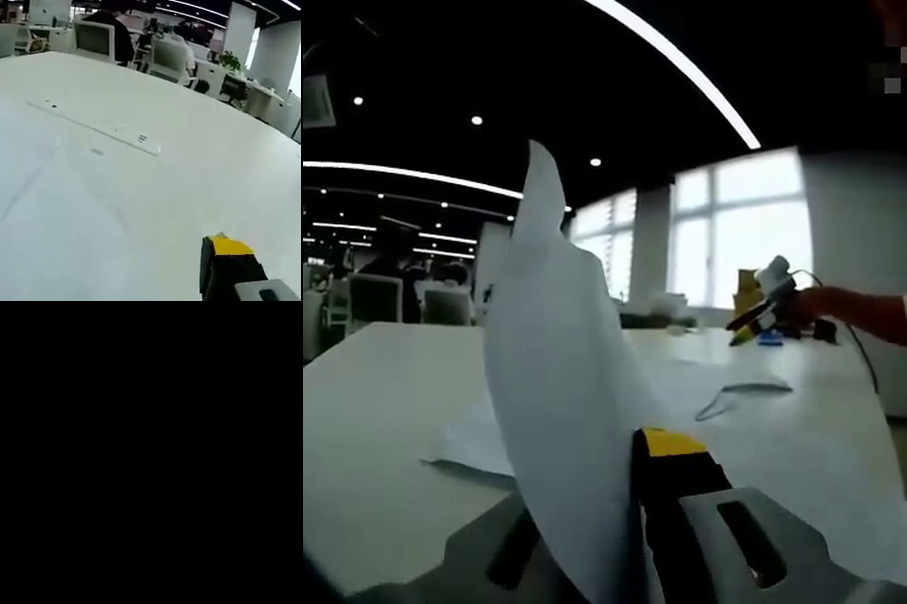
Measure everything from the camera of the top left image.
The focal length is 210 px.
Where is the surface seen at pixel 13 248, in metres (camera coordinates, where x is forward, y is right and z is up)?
(0.144, -0.121, -0.095)

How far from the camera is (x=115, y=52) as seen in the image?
64.97 inches

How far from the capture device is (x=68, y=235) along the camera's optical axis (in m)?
0.18

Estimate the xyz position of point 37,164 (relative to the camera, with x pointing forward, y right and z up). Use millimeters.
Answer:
(246, -150, -20)

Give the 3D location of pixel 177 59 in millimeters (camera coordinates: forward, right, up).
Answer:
(2099, 341, 980)

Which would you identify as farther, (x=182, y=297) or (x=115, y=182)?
(x=115, y=182)

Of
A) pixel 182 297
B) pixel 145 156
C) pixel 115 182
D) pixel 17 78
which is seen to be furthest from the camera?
pixel 17 78

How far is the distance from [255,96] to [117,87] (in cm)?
327.9

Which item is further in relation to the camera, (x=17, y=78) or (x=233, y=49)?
(x=233, y=49)

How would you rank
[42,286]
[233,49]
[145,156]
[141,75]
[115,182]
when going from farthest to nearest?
[233,49] > [141,75] > [145,156] > [115,182] > [42,286]

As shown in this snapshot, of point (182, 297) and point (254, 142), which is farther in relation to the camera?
point (254, 142)

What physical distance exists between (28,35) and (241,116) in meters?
3.38

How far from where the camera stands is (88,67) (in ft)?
2.46

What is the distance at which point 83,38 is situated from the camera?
1.62 meters

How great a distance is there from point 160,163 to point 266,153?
1.282 feet

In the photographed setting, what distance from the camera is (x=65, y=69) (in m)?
0.66

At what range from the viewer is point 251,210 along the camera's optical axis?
0.31 metres

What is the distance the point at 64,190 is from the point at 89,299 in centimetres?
13.5

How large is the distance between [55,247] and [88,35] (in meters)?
1.86

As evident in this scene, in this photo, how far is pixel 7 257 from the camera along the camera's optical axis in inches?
5.29

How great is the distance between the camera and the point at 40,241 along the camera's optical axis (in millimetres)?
163

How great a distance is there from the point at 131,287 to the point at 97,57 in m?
1.87

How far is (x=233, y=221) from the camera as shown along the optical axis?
0.902 feet
